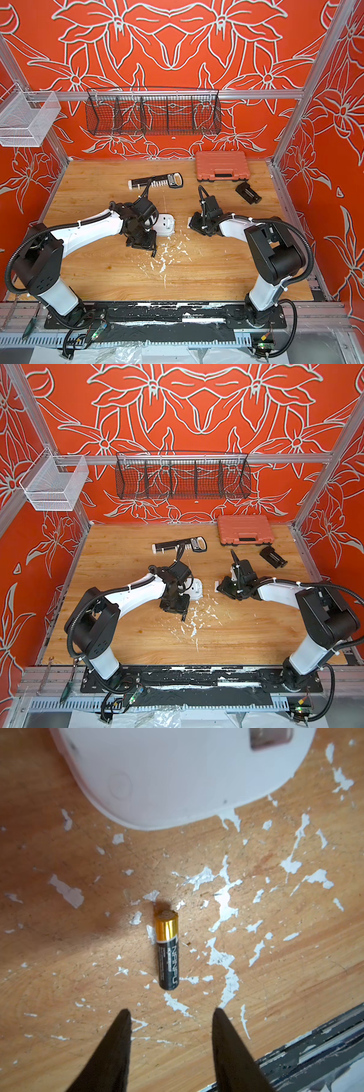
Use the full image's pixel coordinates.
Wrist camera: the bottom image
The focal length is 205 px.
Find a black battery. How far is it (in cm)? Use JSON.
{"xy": [168, 955], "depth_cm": 12.1}
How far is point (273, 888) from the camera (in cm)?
14.2
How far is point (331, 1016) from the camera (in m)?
0.235
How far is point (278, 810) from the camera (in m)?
0.122
